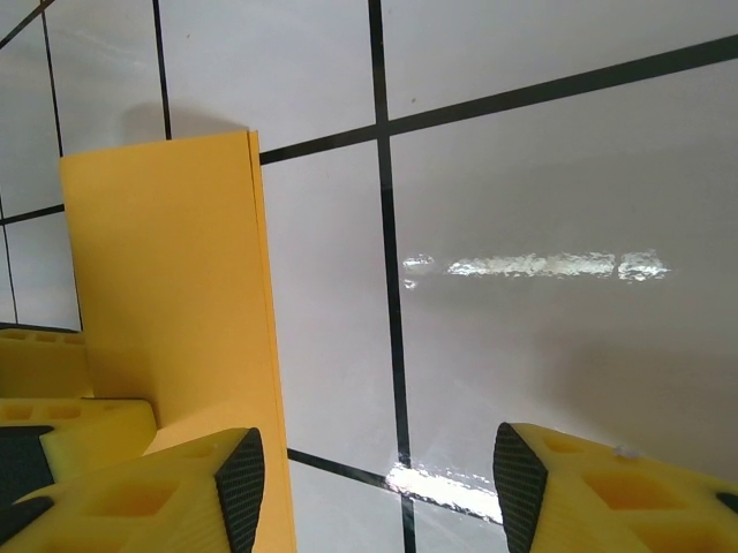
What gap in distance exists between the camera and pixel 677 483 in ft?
0.209

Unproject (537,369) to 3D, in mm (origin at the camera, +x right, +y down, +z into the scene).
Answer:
(39, 20, 104)

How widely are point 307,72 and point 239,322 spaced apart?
8.4 cm

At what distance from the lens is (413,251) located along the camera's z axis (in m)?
0.120

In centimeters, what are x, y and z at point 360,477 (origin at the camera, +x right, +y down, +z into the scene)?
(-0.3, 6.0, 13.9)

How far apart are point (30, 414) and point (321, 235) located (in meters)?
0.107

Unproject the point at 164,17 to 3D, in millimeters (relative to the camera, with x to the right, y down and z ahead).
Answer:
(-77, -100, 171)

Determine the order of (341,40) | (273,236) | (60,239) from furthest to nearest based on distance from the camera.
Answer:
(60,239), (273,236), (341,40)

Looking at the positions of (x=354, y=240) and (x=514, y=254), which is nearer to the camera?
(x=514, y=254)

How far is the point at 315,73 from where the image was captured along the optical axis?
0.432 ft

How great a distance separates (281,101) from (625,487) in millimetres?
131

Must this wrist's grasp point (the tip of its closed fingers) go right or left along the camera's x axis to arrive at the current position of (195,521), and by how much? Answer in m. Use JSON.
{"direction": "left", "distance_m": 0.026}

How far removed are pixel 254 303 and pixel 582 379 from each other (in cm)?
10.4

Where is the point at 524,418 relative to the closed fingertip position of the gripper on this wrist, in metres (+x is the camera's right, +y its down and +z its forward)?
(0.035, -0.002, 0.014)

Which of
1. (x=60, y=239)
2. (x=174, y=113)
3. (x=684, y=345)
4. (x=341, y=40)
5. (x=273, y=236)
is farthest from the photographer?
(x=60, y=239)

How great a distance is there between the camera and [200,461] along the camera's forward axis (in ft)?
0.242

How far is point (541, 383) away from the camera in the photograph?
104 millimetres

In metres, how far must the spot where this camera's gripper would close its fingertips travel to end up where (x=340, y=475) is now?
0.058

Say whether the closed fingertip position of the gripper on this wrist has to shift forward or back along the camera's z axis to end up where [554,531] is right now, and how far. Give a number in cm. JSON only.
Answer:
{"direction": "back", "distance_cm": 2.9}

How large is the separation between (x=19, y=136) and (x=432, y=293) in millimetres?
279

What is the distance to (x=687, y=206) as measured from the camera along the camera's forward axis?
0.277 feet

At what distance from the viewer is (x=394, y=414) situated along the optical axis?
12.9 cm

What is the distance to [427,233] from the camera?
0.117 meters

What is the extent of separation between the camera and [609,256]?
0.305 feet

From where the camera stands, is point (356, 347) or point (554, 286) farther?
point (356, 347)

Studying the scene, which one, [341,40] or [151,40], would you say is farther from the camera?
[151,40]

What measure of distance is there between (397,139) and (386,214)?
20mm
